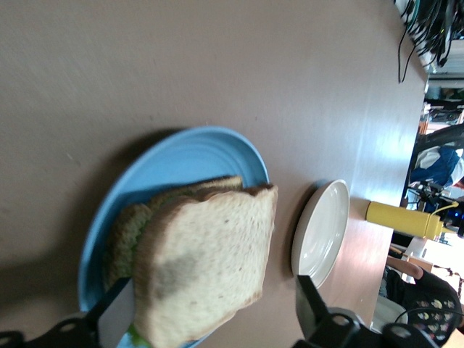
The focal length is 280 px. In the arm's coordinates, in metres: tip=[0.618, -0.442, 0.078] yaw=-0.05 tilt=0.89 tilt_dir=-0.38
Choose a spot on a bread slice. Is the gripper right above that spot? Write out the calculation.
Bread slice: pixel (201, 254)
Where the gripper would land: (192, 268)
Offset right in the image ≈ 0.009 m
Offset up in the image ≈ 0.005 m
Image right, in the arm's axes = (cos(yaw), sin(yaw)) = (cos(-0.05), sin(-0.05)) = (0.999, -0.050)
Image up, in the arm's axes = (-sin(yaw), cos(yaw)) = (0.050, 0.999)
Move = offset right · image right + offset up · image up = 0.009 · (0.999, -0.050) + 0.005 · (0.050, 0.999) = (0.009, 0.005) m
Target = tip + move = (0.618, -0.442) + (0.009, 0.005) = (0.627, -0.437) m
Distance to move = √(0.009² + 0.005²) = 0.010 m
Lined up (within 0.02 m)? 0.010 < 0.02, so yes
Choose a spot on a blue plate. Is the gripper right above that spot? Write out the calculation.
Blue plate: pixel (199, 154)
Where the gripper would land: (192, 268)
Offset right in the image ≈ 0.063 m
Offset up in the image ≈ 0.051 m
Image right, in the arm's axes = (cos(yaw), sin(yaw)) = (cos(-0.05), sin(-0.05)) = (0.999, -0.050)
Image up, in the arm's axes = (-sin(yaw), cos(yaw)) = (0.050, 0.999)
Move = offset right · image right + offset up · image up = 0.063 · (0.999, -0.050) + 0.051 · (0.050, 0.999) = (0.065, 0.048) m
Target = tip + move = (0.618, -0.442) + (0.065, 0.048) = (0.683, -0.394) m
Distance to move = √(0.065² + 0.048²) = 0.081 m
Lined up (within 0.02 m)? 0.081 ≥ 0.02, so no
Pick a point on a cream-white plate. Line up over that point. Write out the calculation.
Cream-white plate: pixel (320, 232)
Where the gripper would land: (192, 268)
Offset right in the image ≈ 0.346 m
Offset up in the image ≈ -0.159 m (measured in the arm's xy plane; from this camera angle, the point appears above the landing spot)
Image right, in the arm's axes = (cos(yaw), sin(yaw)) = (cos(-0.05), sin(-0.05)) = (0.999, -0.050)
Image up, in the arm's axes = (-sin(yaw), cos(yaw)) = (0.050, 0.999)
Move = offset right · image right + offset up · image up = 0.346 · (0.999, -0.050) + (-0.159) · (0.050, 0.999) = (0.338, -0.176) m
Target = tip + move = (0.618, -0.442) + (0.338, -0.176) = (0.956, -0.618) m
Distance to move = √(0.338² + (-0.176)²) = 0.381 m
Lined up before moving (within 0.02 m)? 0.381 ≥ 0.02, so no
